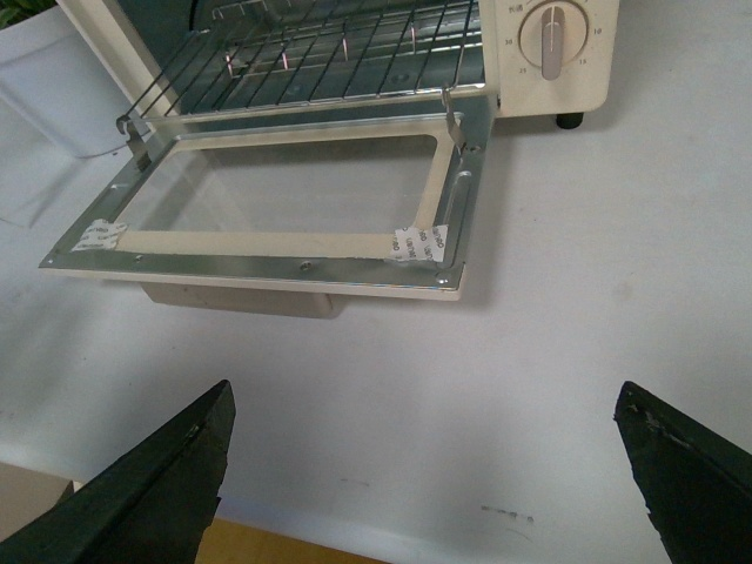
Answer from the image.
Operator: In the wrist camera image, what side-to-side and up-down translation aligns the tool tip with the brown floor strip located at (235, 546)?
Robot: left: 7.2 cm / down: 13.6 cm
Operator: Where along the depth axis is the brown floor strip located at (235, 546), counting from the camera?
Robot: about 20.9 cm
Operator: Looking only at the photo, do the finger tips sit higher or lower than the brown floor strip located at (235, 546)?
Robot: higher
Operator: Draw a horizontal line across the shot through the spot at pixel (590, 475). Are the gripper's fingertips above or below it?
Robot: above
